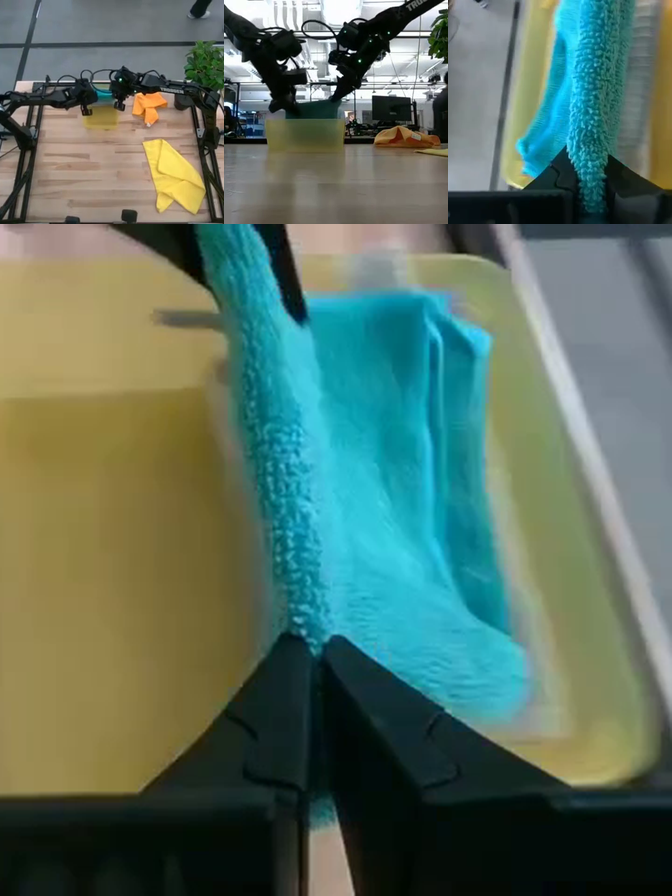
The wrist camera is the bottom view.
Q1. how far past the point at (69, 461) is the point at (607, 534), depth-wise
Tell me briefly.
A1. About 0.052 metres.

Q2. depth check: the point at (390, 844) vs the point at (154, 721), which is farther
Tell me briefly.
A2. the point at (154, 721)

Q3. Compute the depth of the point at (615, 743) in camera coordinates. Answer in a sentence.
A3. That's 0.250 metres.

